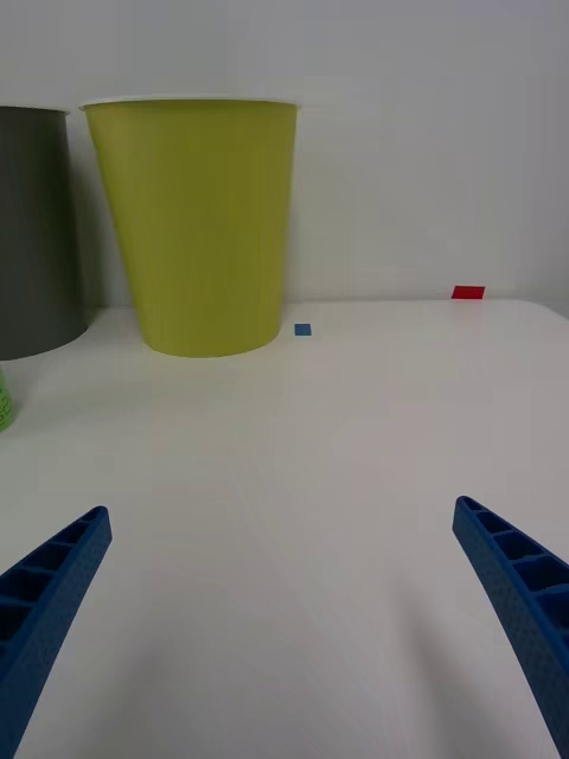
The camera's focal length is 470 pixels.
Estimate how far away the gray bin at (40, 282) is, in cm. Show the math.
True size ~ 22.8 cm
Edge pixels: (43, 109), (43, 350)
Apparent size = 350 - 109 = 241 px
Distance = focal length * true size / apparent size = 470 * 22.8 / 241 = 44.5 cm
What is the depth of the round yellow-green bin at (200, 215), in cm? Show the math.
True size ~ 22.6 cm
Edge pixels: (189, 99), (189, 355)
Apparent size = 355 - 99 = 256 px
Distance = focal length * true size / apparent size = 470 * 22.6 / 256 = 41.5 cm
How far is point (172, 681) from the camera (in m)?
0.189
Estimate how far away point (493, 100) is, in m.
0.539
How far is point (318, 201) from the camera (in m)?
0.582
